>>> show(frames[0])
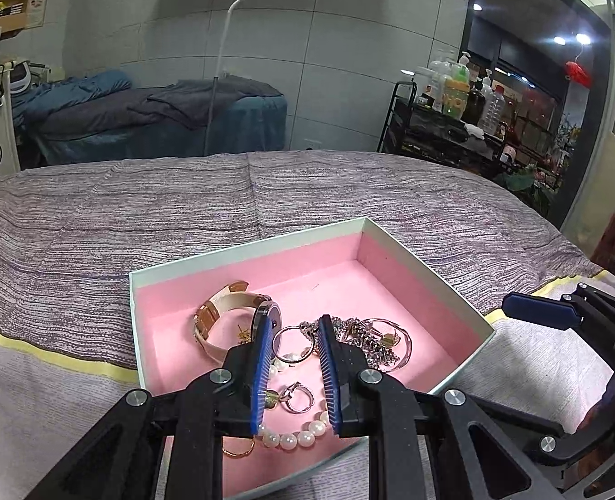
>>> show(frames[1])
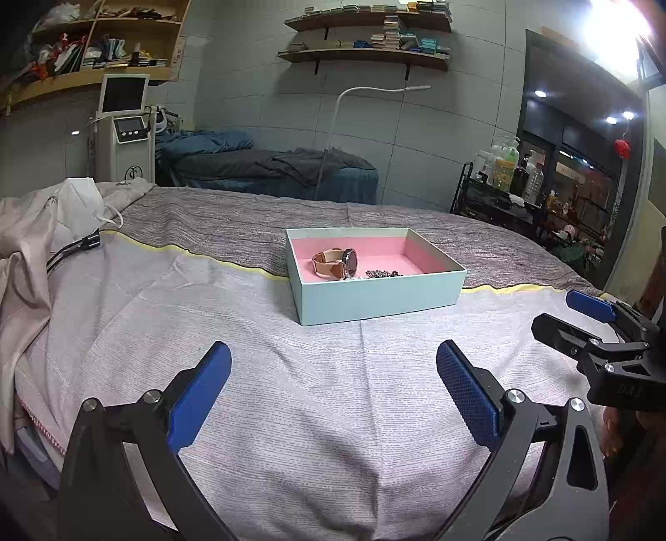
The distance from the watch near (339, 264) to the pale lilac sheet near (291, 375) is 16 cm.
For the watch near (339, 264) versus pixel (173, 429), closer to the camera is pixel (173, 429).
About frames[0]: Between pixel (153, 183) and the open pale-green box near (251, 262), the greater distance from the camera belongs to pixel (153, 183).
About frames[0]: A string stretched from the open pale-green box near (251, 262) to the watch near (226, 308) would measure 4 cm.
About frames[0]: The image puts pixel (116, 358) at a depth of 15 cm.
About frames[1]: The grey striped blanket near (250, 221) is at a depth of 47 cm.
